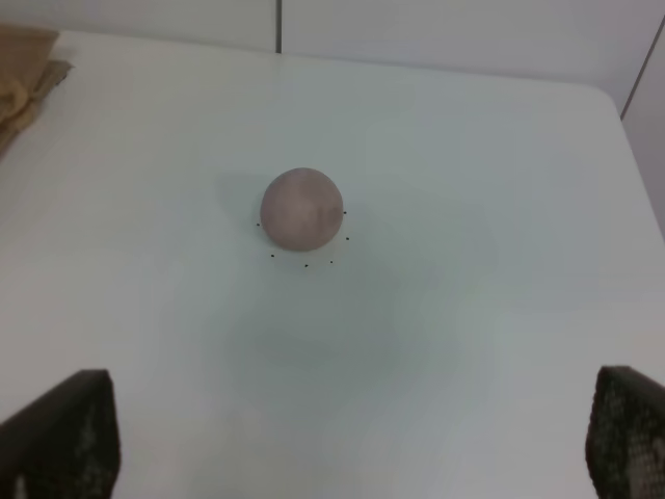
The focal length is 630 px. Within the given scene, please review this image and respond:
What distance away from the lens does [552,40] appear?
2.191 ft

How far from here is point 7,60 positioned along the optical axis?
2.005ft

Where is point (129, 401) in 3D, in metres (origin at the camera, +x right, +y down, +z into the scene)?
(-0.131, 0.096, 0.406)

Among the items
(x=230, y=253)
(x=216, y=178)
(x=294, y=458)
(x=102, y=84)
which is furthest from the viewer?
(x=102, y=84)

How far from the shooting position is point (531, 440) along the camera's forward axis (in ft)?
1.326

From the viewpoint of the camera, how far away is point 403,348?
1.456ft

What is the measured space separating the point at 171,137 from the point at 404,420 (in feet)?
1.107

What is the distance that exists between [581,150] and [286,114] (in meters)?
0.283

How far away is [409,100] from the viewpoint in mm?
644

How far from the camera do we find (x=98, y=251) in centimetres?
48.9

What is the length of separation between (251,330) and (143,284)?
9.1 cm

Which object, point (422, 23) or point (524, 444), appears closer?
point (524, 444)

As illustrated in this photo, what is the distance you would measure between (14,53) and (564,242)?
0.541m

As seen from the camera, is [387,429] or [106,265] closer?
[387,429]

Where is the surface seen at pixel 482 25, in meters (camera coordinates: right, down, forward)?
(0.154, -0.234, 0.663)

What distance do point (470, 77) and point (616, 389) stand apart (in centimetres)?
61.3

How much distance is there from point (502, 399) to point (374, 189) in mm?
213

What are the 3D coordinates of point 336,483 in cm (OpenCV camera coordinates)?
(0.1, 13.9, 37.8)

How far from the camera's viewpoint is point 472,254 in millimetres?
506

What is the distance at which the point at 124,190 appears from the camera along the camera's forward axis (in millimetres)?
535

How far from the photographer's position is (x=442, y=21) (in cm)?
66.3

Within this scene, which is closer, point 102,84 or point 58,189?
point 58,189

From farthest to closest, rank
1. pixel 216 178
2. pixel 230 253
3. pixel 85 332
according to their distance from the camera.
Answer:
pixel 216 178 > pixel 230 253 > pixel 85 332
